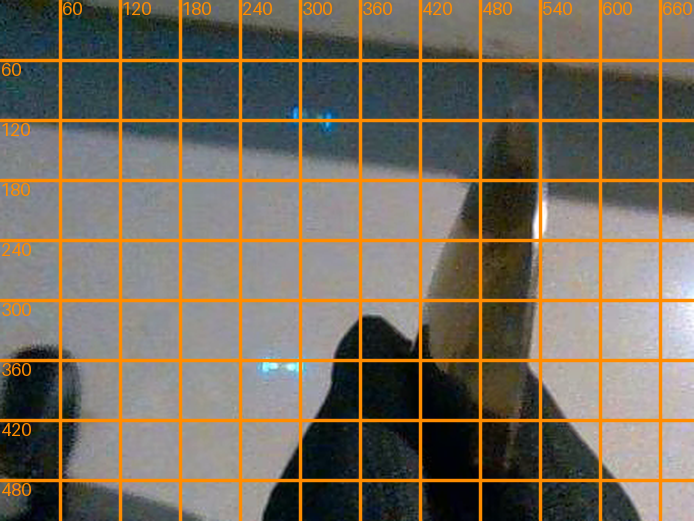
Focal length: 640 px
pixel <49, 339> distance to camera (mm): 597
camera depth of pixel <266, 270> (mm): 598
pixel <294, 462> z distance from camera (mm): 67
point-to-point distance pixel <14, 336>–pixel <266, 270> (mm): 241
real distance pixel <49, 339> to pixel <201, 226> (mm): 176
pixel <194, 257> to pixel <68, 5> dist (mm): 282
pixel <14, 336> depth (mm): 596
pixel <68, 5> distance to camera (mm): 646
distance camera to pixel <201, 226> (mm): 610
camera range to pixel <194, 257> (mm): 606
